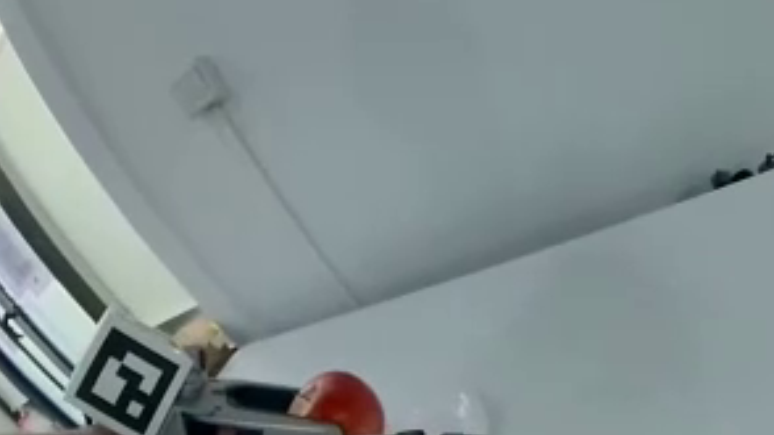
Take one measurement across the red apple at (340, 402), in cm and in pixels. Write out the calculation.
Real size ≈ 6.8 cm
Edge pixels: (304, 388), (385, 420)
Apparent size = √((385 − 304)² + (420 − 388)²) = 87 px
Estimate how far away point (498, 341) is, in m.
0.48
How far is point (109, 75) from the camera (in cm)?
61.3
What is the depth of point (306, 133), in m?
0.66
